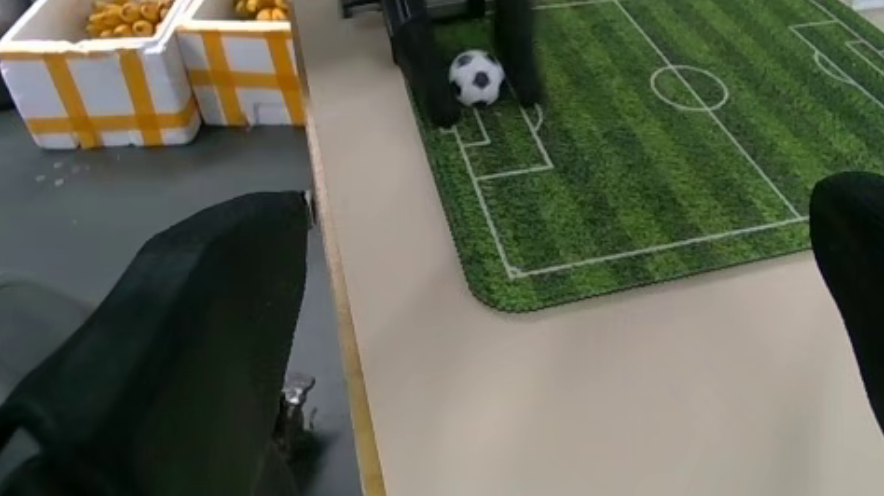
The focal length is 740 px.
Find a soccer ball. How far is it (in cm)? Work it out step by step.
Location: (478, 77)
Opposite edges: (477, 51), (477, 105)
Size in the image = 105 - 51 = 54 px
True size ≈ 2.2 cm
Distance = focal length * true size / size in the image = 740 * 2.2 / 54 = 30.1 cm
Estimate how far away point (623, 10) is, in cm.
37.5
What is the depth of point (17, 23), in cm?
133.0
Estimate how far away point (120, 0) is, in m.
1.551
